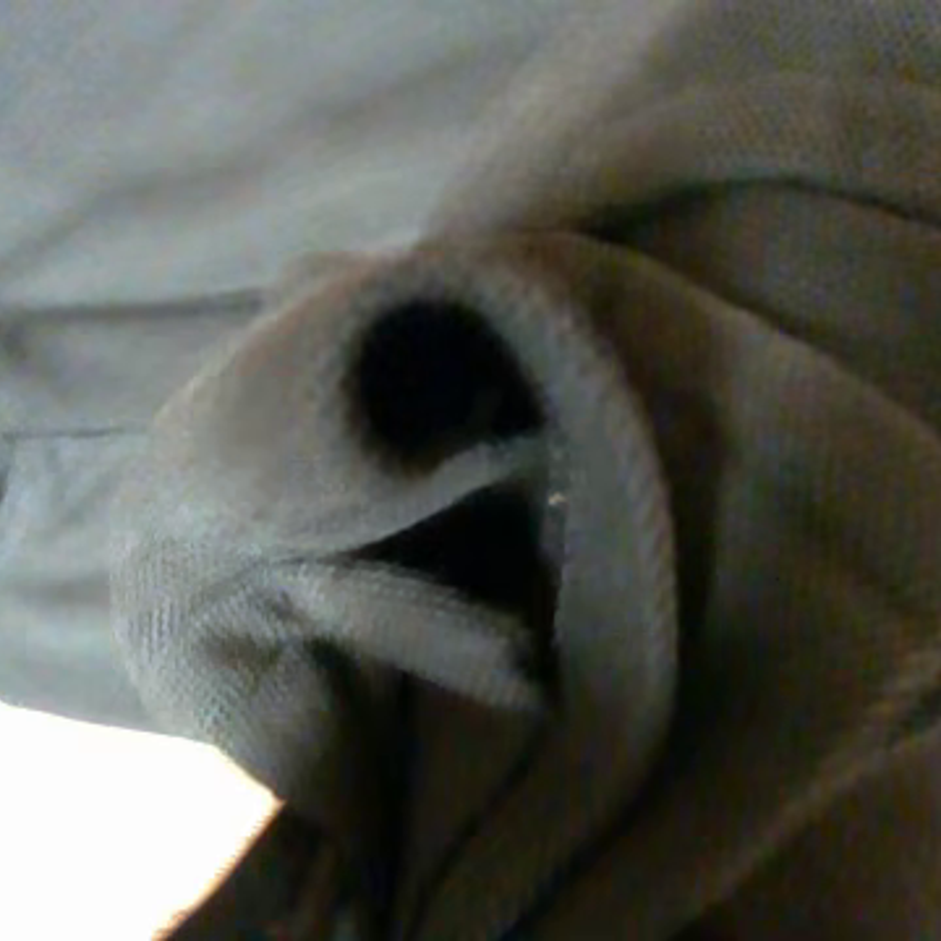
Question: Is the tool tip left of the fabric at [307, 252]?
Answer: No

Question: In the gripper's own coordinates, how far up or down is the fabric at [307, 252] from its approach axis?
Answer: Up: 37 millimeters

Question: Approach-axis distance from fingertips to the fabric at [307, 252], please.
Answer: Approximately 117 millimeters

